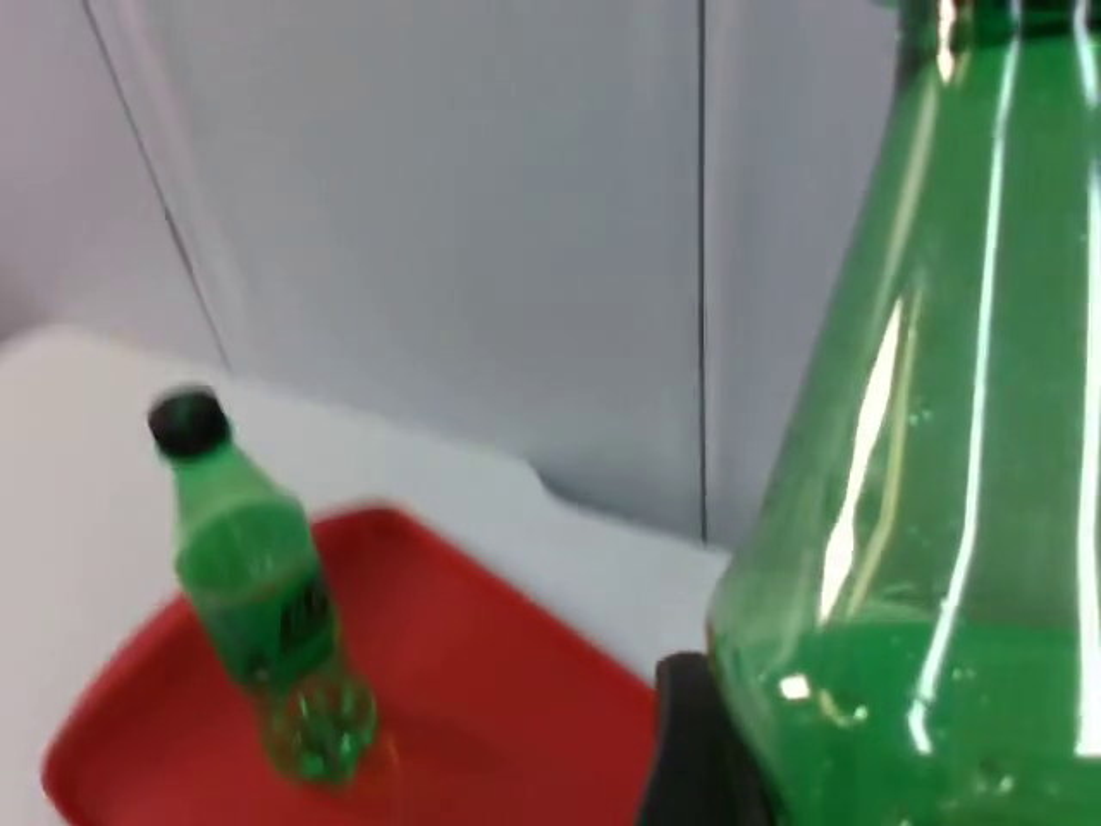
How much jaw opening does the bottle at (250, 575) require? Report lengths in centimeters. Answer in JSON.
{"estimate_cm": 5.8}
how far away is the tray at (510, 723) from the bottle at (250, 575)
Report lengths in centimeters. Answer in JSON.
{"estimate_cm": 18.9}
